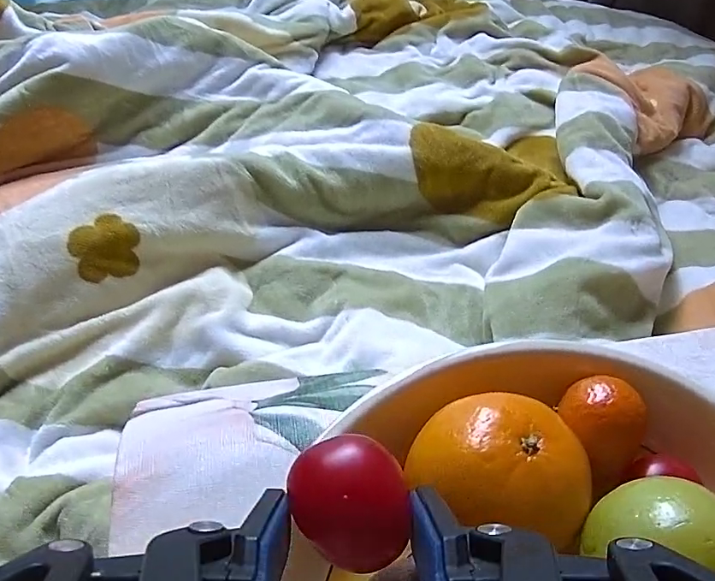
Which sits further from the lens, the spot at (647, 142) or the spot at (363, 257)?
The spot at (647, 142).
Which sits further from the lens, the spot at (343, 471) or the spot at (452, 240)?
The spot at (452, 240).
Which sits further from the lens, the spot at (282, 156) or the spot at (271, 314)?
The spot at (282, 156).
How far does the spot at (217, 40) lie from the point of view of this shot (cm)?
Roughly 71.6cm.
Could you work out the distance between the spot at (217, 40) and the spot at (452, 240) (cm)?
Roughly 38.3cm.
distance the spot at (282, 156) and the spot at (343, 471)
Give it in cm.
Roughly 49.5cm.
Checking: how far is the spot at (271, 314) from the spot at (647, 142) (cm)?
Roughly 50.9cm.
